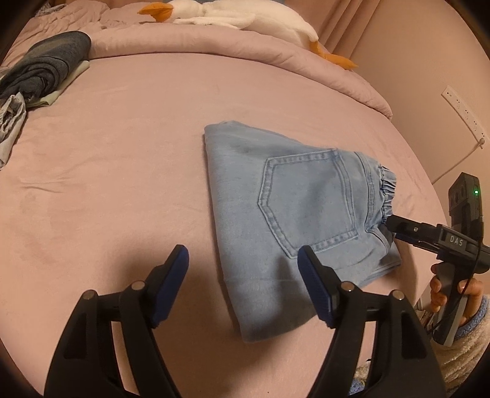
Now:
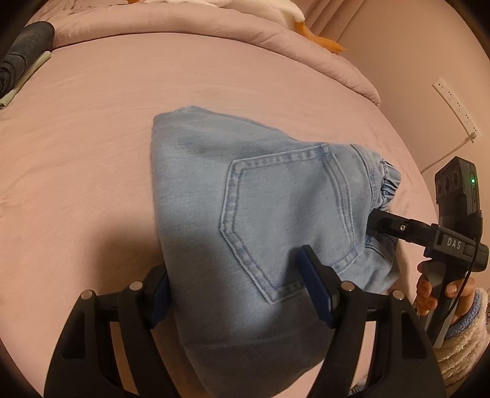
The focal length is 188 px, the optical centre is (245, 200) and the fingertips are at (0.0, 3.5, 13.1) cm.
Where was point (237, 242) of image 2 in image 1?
[269, 213]
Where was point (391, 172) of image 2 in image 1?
[388, 174]
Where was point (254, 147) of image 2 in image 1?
[283, 149]
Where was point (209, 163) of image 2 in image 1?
[252, 160]
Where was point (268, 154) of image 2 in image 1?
[293, 154]
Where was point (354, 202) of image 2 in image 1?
[355, 193]
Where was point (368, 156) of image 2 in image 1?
[366, 161]
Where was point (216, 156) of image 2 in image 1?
[256, 155]
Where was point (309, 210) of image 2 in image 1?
[322, 194]
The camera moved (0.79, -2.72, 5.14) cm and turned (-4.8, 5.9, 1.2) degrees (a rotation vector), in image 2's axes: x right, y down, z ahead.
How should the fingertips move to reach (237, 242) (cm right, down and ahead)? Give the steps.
In image 1: (269, 213)
Lens distortion: small
With the camera's turn undone = (269, 213) rotated by (4.8, -5.9, -1.2) degrees = (250, 197)
Parallax in y = 197 − 242 = -45 px
Pixels from centre = 197 − 200 = -3 px
Depth = (focal length × move down − pixels from centre × move ahead) ÷ parallax = (188 × (-2.72) − (-3) × 5.14) ÷ (-45) = (-511.36 − (-15.42)) ÷ (-45) = -495.94 ÷ (-45) = 11.0 cm
Right of the camera = (x − centre x) × depth ÷ focal length = (237 − 245) × 11.0 ÷ 188 = -0.5 cm
Down from the camera = (y − centre y) × depth ÷ focal length = (242 − 200) × 11.0 ÷ 188 = 2.5 cm
Offset = (right, down, depth) − fingertips = (-0.5, 2.5, 11.0) − (0.0, 3.5, 13.1) = (-0.5, -1.0, -2.1) cm
Between the fingers? maybe
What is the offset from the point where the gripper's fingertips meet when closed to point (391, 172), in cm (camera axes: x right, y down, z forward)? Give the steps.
In image 1: (388, 174)
Lens distortion: significant, but it mostly cancels in the depth
With the camera's turn undone = (388, 174) rotated by (4.8, -5.9, -1.2) degrees = (361, 157)
Parallax in x = 361 − 391 = -30 px
Pixels from centre = 361 − 245 = 116 px
Depth = (focal length × move right − pixels from centre × move ahead) ÷ parallax = (188 × 0.79 − 116 × 5.14) ÷ (-30) = (148.52 − 596.24) ÷ (-30) = -447.72 ÷ (-30) = 14.9 cm
Right of the camera ≈ 15.1 cm
Down from the camera ≈ -2.8 cm
Offset = (right, down, depth) − fingertips = (15.1, -2.8, 14.9) − (0.0, 3.5, 13.1) = (15.1, -6.3, 1.8) cm
Between the fingers? no
